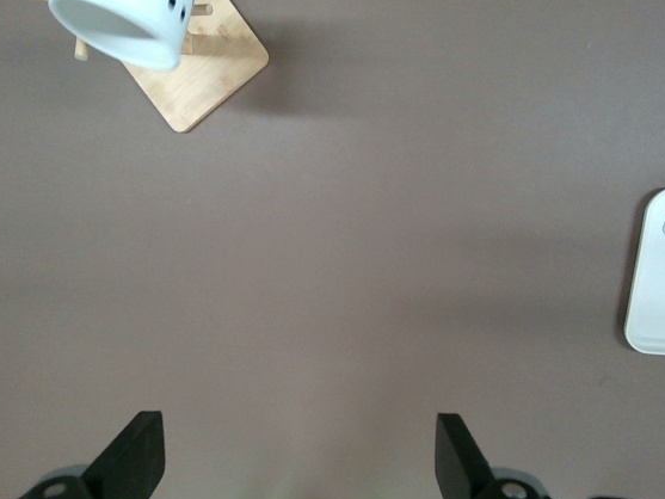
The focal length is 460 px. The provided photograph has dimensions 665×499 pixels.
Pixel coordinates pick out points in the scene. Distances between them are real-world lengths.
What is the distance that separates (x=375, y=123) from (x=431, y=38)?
12.2 centimetres

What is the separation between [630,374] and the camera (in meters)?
0.630

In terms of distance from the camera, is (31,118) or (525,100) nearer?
(525,100)

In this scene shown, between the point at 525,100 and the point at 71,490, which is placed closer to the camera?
the point at 71,490

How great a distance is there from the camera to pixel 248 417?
68.7 cm

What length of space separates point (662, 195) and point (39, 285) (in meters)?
0.866

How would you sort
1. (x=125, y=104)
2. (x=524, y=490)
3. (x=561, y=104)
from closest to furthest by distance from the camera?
(x=524, y=490) → (x=561, y=104) → (x=125, y=104)

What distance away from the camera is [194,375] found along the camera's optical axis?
26.93 inches

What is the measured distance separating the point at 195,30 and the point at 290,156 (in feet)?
0.654

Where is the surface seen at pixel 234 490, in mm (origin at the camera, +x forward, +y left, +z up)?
(710, 154, -378)

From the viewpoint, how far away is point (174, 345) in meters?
0.678

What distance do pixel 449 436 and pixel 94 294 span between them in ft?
2.189

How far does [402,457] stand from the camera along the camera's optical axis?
678mm

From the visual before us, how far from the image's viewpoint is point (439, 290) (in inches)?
24.91

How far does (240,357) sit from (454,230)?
1.158ft

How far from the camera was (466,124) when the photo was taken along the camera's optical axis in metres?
0.596

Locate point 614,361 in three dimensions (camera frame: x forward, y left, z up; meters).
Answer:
(0.628, -0.386, -0.153)

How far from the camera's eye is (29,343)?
698mm

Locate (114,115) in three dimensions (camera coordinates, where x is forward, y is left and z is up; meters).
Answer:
(0.631, 0.299, 0.183)

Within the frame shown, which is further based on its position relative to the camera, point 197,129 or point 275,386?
point 275,386

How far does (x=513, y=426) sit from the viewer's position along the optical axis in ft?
2.149

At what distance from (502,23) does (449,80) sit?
9.0 cm

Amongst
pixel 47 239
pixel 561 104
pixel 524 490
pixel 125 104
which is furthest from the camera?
pixel 47 239
